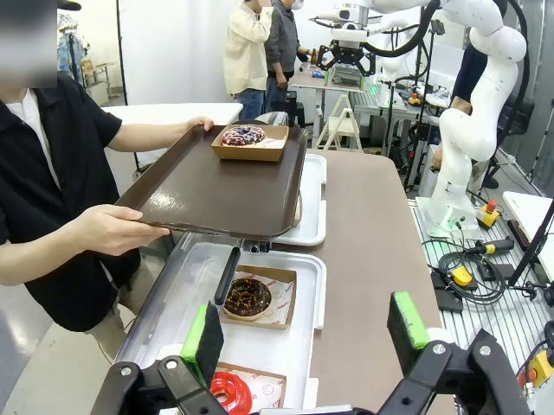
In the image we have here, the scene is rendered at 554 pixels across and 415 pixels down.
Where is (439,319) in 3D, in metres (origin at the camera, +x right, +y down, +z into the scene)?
(0.329, 0.217, 0.547)

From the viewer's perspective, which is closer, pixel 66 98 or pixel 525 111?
pixel 66 98

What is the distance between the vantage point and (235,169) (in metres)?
0.60

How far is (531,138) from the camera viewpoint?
2634mm

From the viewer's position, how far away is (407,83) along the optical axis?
99.06 inches

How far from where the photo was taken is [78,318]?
60.4cm

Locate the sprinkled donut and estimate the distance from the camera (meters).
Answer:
(244,135), 0.636 meters

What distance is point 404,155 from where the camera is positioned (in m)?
2.54

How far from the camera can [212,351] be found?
120 mm

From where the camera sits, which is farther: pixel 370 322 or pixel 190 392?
pixel 370 322

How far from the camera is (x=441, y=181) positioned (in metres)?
0.95

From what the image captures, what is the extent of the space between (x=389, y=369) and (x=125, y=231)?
19.00 inches

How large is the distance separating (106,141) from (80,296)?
1.225ft

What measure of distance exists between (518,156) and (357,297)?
3.67 meters

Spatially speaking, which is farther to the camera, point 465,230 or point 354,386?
point 465,230

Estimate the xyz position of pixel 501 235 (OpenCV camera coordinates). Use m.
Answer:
(0.840, 0.089, 0.954)

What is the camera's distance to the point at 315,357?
495 millimetres

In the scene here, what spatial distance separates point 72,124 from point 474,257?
1.15 m
